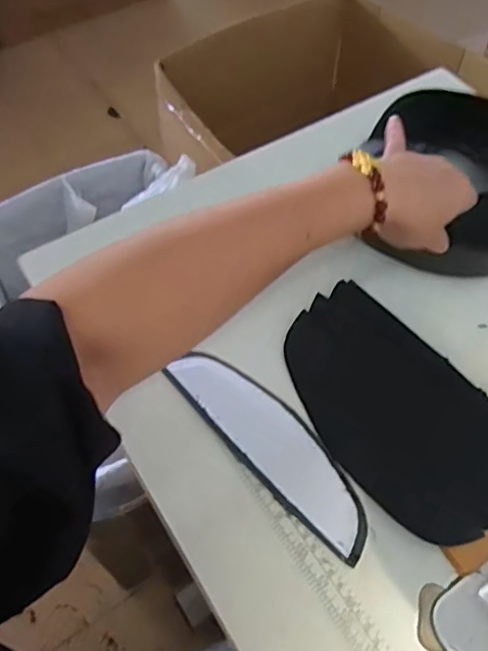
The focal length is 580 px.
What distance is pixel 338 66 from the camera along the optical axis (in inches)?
51.11

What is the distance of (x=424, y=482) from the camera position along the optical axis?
42.6cm

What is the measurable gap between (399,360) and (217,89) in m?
0.872

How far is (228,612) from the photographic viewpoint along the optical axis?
38.7 centimetres

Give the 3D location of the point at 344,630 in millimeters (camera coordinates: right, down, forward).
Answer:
(67, 202, 389)

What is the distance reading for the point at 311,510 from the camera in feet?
1.409

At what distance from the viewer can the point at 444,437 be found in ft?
1.430

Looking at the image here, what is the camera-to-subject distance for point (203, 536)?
416mm

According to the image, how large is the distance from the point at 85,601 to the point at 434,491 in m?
0.918

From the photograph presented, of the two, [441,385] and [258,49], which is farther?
[258,49]

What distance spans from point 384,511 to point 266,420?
111 millimetres

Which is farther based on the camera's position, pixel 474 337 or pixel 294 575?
pixel 474 337

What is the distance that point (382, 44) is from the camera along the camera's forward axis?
1307mm

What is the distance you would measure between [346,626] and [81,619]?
0.889 meters

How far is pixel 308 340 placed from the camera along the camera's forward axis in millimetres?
494

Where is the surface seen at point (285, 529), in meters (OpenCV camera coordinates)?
(0.030, 0.147, 0.423)

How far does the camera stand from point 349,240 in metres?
0.539

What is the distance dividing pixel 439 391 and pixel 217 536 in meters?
0.200

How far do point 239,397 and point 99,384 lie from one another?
0.148 metres

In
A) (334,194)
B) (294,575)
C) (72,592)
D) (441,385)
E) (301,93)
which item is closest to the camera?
(334,194)

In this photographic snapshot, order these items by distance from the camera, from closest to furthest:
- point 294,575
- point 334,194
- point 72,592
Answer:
point 334,194 < point 294,575 < point 72,592

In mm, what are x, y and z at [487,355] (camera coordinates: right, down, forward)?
(213, 26, 503)

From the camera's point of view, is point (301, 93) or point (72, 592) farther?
point (301, 93)
